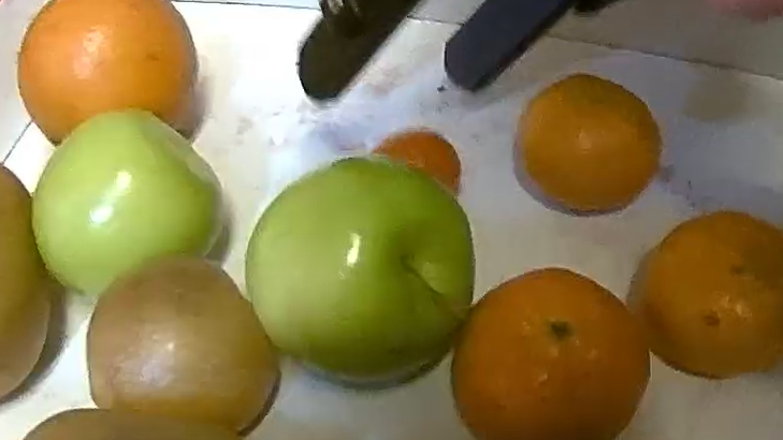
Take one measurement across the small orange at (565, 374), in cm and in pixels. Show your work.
Real size ≈ 4.0 cm
Edge pixels: (461, 333), (638, 404)
Apparent size = sqrt((638 - 461)^2 + (404 - 333)^2) = 191 px
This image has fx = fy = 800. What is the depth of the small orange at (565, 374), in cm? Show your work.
Depth = focal length * real size / apparent size = 800 * 4.0 / 191 = 16.8 cm
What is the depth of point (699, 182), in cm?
22.3
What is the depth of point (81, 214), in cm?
17.0
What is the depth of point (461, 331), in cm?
16.9
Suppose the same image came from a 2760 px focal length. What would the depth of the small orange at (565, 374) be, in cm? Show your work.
Depth = focal length * real size / apparent size = 2760 * 4.0 / 191 = 57.8 cm
